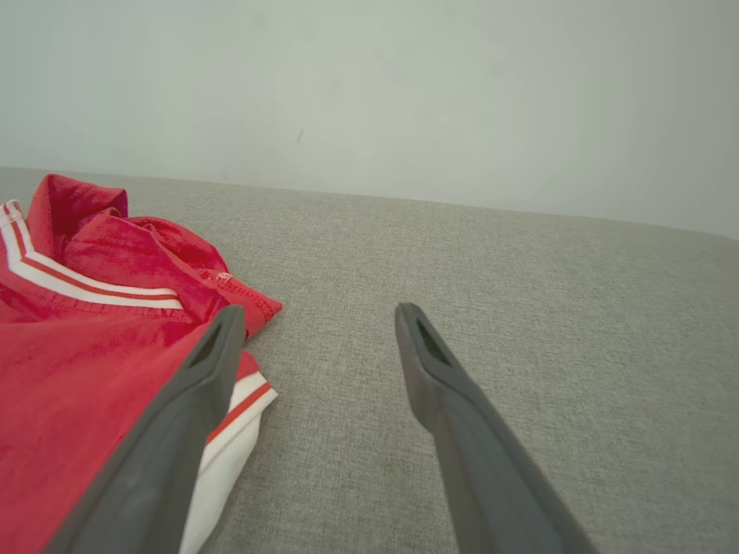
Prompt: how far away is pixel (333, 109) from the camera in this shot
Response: 48.6 cm or so.

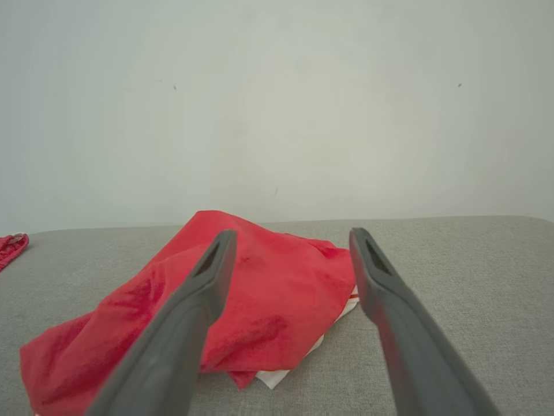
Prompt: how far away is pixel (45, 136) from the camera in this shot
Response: 73.1 cm or so.

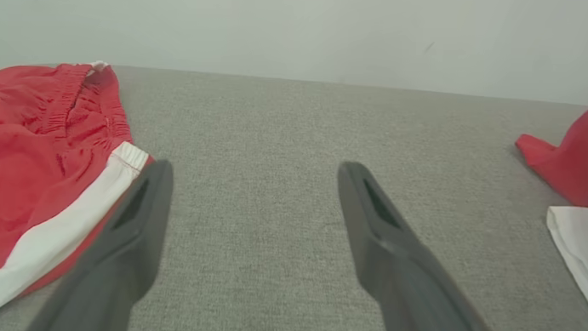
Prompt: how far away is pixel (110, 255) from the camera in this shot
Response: 7.4 cm or so.

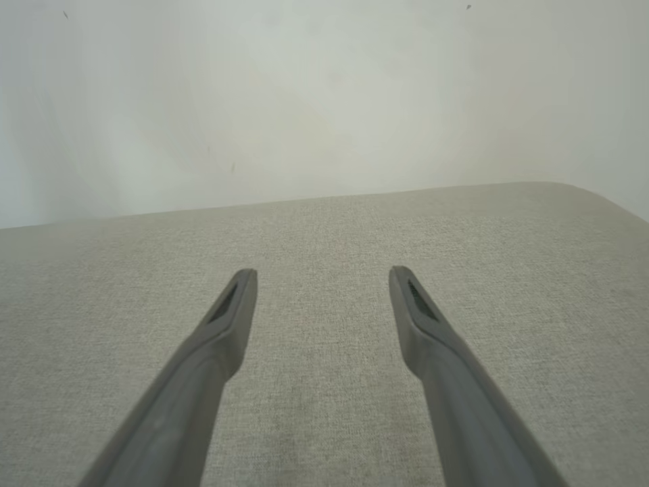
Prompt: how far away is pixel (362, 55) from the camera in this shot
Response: 50.1 cm or so.

